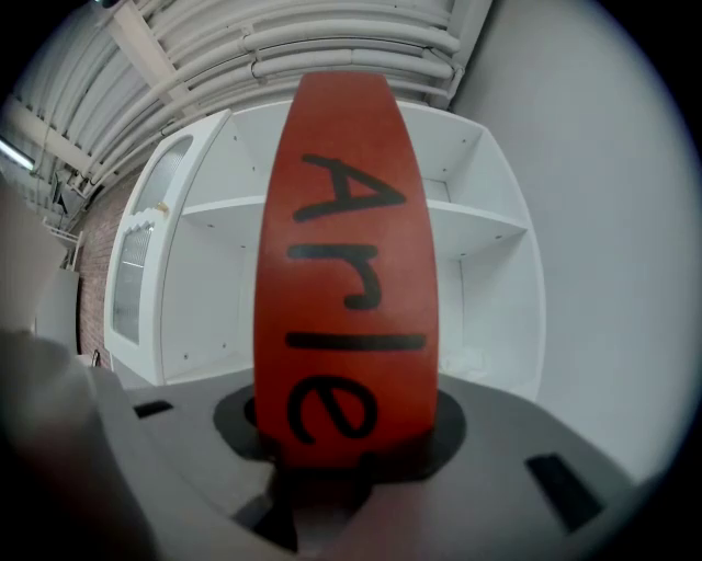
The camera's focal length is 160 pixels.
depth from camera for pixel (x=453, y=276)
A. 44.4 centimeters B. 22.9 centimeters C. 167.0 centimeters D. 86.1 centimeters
A.
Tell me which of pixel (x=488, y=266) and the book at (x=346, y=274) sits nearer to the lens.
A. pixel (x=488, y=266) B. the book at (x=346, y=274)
B.
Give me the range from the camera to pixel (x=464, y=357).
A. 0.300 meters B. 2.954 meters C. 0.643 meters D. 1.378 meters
A.
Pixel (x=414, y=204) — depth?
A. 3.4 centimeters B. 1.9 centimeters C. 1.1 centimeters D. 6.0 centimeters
D.
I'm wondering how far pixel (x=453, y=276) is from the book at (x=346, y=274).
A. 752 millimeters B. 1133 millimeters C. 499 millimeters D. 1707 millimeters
C.
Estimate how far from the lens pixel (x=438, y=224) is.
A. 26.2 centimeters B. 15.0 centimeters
A.
